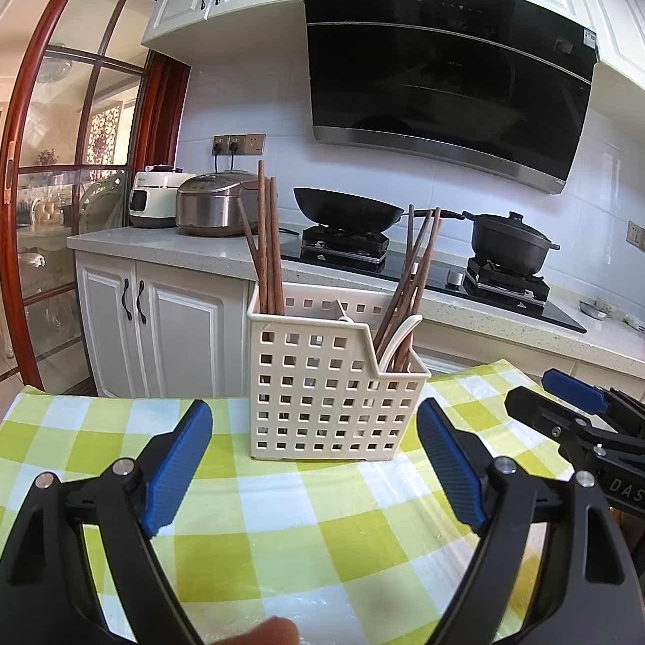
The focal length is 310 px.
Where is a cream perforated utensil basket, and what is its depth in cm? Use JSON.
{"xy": [322, 399], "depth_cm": 23.9}
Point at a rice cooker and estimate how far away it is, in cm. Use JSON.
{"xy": [153, 198], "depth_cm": 95.8}
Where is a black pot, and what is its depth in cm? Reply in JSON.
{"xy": [509, 243], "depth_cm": 62.9}
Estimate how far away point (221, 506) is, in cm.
20.9
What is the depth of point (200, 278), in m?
0.688
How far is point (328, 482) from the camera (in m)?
0.250
